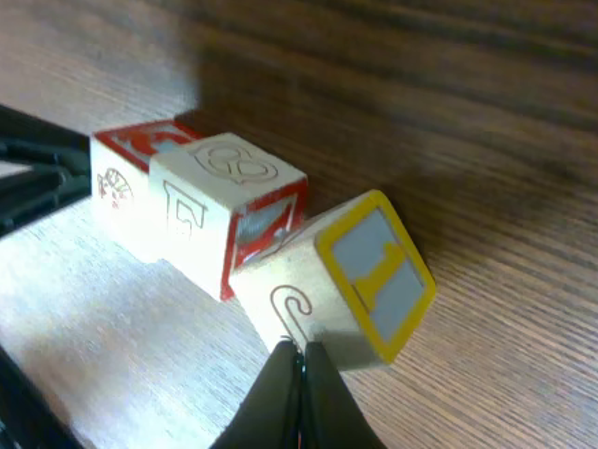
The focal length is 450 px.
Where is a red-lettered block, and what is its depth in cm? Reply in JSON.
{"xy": [126, 147], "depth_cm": 12.9}
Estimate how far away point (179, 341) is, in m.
0.195
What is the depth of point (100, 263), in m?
0.222
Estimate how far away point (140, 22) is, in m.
0.148
